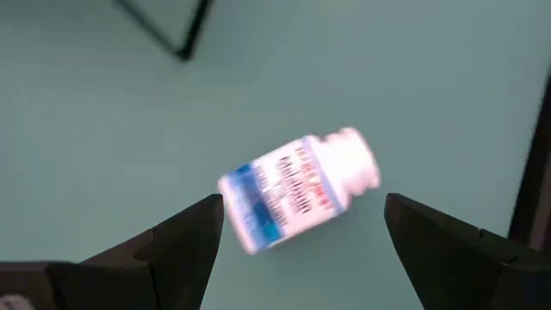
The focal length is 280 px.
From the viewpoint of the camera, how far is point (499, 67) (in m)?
0.19

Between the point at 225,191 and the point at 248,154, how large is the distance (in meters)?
0.04

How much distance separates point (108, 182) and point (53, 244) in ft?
0.21

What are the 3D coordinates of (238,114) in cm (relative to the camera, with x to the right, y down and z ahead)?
(-2.9, -3.2, 21.0)

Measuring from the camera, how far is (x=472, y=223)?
0.18 m

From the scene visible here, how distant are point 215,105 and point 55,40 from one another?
0.518 feet

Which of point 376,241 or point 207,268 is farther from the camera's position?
point 376,241

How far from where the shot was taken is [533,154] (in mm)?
179

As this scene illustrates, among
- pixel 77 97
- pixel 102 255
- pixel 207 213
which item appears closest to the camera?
pixel 102 255

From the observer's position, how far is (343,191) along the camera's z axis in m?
0.16

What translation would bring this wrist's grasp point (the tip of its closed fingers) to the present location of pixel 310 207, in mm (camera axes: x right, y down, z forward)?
(9, 11, 51)

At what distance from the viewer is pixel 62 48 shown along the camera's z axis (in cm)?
23.6

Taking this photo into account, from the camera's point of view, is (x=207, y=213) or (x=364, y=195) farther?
(x=364, y=195)

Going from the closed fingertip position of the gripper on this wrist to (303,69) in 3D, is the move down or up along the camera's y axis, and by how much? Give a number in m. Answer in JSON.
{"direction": "up", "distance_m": 0.083}

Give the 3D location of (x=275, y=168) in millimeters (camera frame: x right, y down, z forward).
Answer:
(0, 7, 165)

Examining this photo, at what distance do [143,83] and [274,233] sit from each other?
0.16m

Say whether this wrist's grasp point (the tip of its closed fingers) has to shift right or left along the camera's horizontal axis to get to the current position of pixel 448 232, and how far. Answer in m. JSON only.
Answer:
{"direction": "right", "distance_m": 0.034}

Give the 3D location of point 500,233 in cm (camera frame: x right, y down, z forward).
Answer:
(14.3, 5.0, 17.6)

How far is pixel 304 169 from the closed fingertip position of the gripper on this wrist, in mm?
55

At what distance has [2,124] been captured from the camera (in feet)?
0.76

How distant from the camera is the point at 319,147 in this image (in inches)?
6.54

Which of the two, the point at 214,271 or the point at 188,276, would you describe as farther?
the point at 214,271

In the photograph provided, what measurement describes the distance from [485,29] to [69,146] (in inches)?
12.83

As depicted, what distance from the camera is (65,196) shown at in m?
0.22

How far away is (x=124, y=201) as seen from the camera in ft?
0.70

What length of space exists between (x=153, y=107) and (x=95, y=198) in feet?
0.28

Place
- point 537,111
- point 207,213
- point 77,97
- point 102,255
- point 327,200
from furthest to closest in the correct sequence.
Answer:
point 77,97
point 537,111
point 327,200
point 207,213
point 102,255
